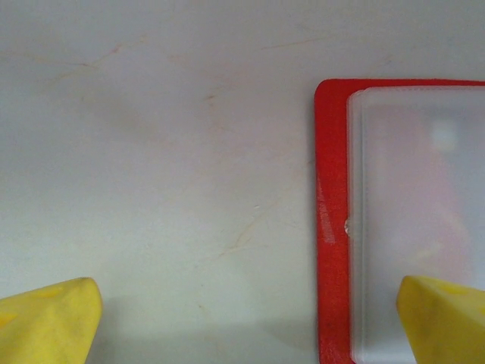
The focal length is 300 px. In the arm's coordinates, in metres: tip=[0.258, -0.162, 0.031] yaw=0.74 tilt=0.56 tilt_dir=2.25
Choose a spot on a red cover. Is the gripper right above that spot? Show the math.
Red cover: at (332, 94)
Where the gripper would land: (246, 281)
Gap right in the picture ≈ 0.034 m
Gap up in the picture ≈ 0.069 m
Picture right, in the arm's axes = (cos(yaw), sin(yaw)) = (cos(0.74), sin(0.74)) = (0.738, 0.674)
Picture up, in the arm's axes = (-sin(yaw), cos(yaw)) = (-0.674, 0.738)
Move = gap right × picture right + gap up × picture up = 0.034 × (0.738, 0.674) + 0.069 × (-0.674, 0.738) = (-0.021, 0.074) m
Target = tip + move = (0.258, -0.162) + (-0.021, 0.074) = (0.237, -0.088) m
Distance to move = √((-0.021)² + 0.074²) = 0.077 m
Lined up (within 0.02 m)? 0.077 ≥ 0.02, so no
